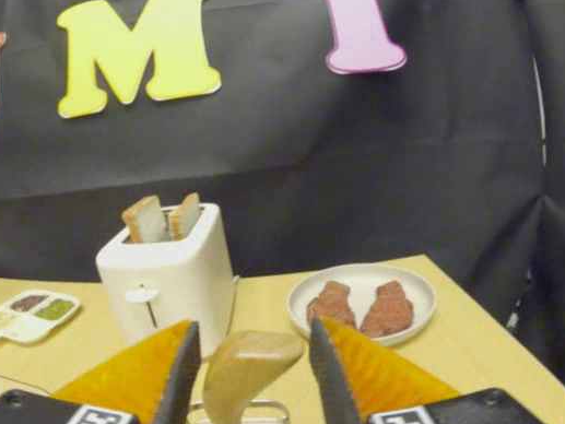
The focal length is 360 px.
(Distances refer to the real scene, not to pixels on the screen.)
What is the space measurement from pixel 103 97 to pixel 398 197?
2.112 feet

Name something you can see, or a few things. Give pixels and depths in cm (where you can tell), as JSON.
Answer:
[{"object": "wooden spoon", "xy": [243, 399]}, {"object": "white toaster", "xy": [167, 279], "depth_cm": 34.3}, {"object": "divided dish", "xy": [30, 315], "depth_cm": 45.0}]

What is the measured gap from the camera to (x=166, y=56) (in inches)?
23.79

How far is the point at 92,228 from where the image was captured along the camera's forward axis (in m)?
0.658

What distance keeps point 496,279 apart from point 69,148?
1064mm

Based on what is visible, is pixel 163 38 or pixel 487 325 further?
pixel 163 38

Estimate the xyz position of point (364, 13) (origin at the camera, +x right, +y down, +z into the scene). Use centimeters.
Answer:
(17.3, -43.9, 57.9)

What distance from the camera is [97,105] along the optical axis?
612 mm

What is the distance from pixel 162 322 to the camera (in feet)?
1.167

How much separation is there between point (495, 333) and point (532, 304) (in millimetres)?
602

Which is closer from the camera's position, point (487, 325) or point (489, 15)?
point (487, 325)

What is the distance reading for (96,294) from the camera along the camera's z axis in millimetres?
559

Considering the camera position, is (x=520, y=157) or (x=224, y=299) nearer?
(x=224, y=299)

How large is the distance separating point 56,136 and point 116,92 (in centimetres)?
17.0

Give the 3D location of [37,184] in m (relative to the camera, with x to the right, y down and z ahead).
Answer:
(-0.527, -0.060, 0.623)

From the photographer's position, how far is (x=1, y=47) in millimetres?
536

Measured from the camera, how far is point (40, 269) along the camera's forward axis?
670mm

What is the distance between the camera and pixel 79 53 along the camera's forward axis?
58.2 centimetres
